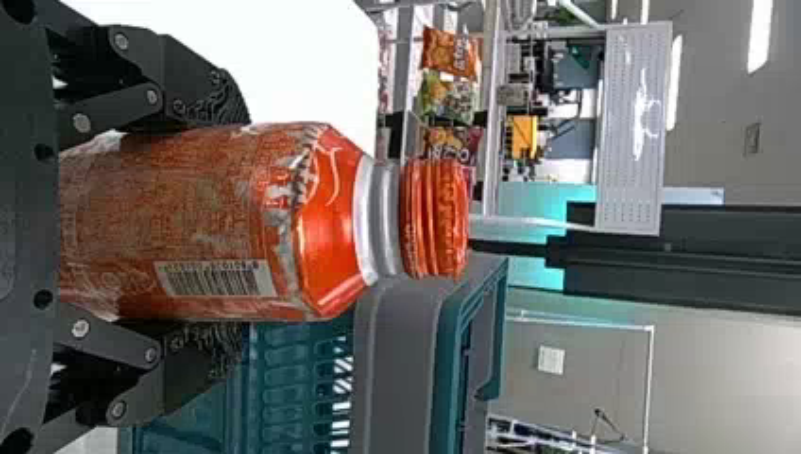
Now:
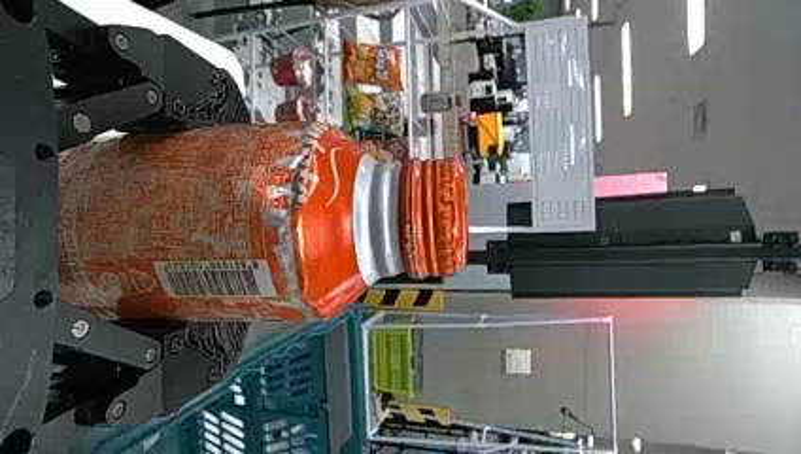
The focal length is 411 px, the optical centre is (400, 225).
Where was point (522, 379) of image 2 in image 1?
[554, 377]
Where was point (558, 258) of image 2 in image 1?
[619, 258]
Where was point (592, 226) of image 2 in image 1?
[656, 230]
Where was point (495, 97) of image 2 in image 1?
[531, 101]
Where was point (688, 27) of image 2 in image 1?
[750, 44]
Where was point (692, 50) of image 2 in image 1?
[751, 68]
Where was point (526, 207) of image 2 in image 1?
[589, 206]
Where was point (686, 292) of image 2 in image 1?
[746, 305]
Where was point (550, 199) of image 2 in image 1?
[615, 201]
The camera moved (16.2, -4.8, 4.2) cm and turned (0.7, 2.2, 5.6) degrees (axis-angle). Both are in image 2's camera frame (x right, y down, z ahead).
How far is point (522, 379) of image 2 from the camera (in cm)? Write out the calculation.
Match in image 1: (554, 377)
Lens distortion: small
Corrected for the turn = (554, 377) rotated by (-0.7, -2.2, -5.6) degrees = (551, 366)
Shift in x = 551 − 522 = 29 px
Pixels from centre = 551 − 400 = 151 px
Depth = (focal length × move right − pixels from centre × move ahead) ÷ shift = (411 × 16.2 − 151 × 4.2) ÷ 29 = (6658.2 − 634.2) ÷ 29 = 6024 ÷ 29 = 207.7 cm
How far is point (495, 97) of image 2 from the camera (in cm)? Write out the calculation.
Match in image 1: (531, 101)
Lens distortion: small
Corrected for the turn = (531, 101) rotated by (-0.7, -2.2, -5.6) degrees = (501, 97)
Shift in x = 501 − 495 = 6 px, too small to triangulate
Depth ≈ 811.3 cm
